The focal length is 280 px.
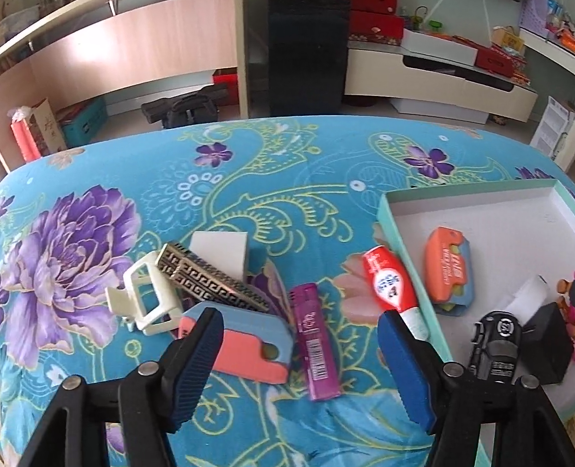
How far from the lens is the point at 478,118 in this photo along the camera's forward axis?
1295 mm

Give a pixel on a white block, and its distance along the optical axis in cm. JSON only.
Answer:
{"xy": [224, 248], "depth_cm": 19.8}

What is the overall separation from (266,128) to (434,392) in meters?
0.323

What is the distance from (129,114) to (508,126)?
2.391 metres

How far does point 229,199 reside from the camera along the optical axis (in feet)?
0.842

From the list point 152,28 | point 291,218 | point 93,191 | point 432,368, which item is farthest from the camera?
point 152,28

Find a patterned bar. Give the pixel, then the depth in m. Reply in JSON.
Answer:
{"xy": [210, 281], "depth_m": 0.172}

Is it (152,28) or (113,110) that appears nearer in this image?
(152,28)

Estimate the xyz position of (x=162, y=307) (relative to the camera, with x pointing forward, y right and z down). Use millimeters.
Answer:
(162, -79, 46)

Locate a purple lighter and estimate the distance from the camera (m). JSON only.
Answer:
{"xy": [315, 349], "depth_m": 0.164}

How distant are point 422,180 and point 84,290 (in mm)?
346

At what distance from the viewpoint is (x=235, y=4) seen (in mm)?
612

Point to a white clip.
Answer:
(146, 298)

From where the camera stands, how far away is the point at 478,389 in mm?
59

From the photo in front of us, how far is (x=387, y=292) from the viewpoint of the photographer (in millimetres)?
182

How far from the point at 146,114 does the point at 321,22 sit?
2.694ft

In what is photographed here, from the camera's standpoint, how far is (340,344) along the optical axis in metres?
0.175

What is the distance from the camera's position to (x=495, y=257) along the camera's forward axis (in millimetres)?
210

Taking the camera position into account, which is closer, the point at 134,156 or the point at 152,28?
the point at 134,156

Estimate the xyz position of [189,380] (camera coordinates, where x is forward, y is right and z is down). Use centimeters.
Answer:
(7.5, -3.1, 4.5)

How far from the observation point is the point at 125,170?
0.291 m
